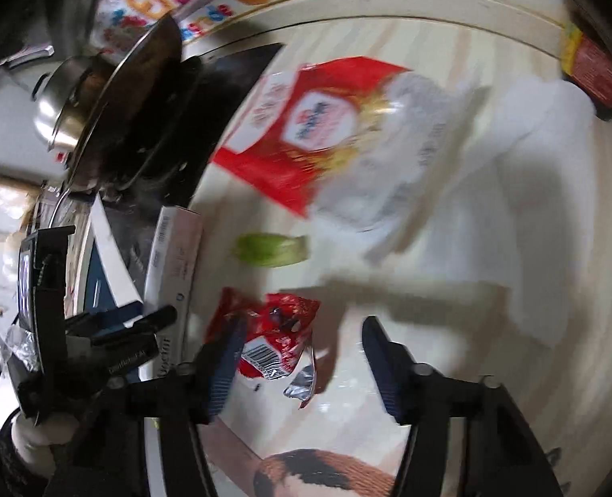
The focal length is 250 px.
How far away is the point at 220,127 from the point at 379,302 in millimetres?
244

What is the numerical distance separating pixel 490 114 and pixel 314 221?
0.494ft

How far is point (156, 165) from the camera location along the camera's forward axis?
10.75 inches

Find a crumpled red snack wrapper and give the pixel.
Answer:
(281, 334)

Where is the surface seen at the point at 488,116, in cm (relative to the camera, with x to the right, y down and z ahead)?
(12.5, -9.1, 11.7)

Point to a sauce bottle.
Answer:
[590, 65]

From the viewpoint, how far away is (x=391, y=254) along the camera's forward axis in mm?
137

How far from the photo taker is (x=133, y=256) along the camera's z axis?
0.987 ft

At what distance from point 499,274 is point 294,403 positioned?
0.151 metres

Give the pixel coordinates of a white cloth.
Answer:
[545,209]

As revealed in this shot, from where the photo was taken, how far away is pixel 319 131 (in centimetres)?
17.6

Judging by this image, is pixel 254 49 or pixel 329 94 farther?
pixel 254 49

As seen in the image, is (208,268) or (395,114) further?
(208,268)

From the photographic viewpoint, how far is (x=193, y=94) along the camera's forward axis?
0.836 feet

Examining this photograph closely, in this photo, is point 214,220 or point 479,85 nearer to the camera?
point 479,85

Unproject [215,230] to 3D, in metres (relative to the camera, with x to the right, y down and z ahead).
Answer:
(-0.081, -0.016, 0.212)

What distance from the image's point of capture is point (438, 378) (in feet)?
0.213

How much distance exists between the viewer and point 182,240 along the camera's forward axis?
0.679ft

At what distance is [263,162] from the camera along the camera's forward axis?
19.4 centimetres

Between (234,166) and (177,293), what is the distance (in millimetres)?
128
